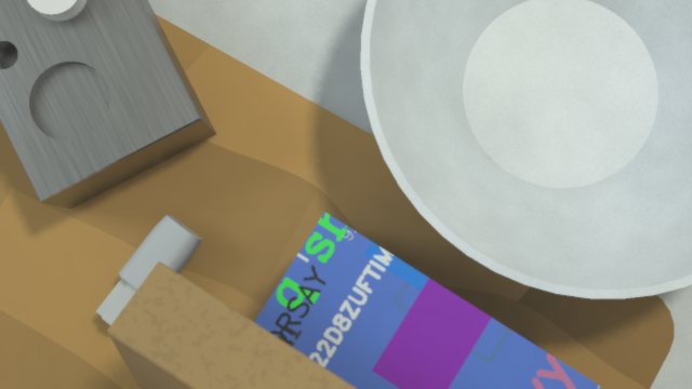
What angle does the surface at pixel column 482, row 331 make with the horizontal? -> 0°
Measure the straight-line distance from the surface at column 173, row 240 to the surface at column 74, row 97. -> 0.06 m
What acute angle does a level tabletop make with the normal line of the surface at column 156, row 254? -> 90°
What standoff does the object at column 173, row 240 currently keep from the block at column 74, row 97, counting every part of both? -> 0.02 m
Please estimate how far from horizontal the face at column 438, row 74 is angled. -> 49°
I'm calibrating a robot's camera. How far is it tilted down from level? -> 85°
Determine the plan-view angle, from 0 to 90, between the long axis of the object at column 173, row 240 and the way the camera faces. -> 42°
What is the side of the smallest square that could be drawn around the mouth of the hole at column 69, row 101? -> 0.03 m
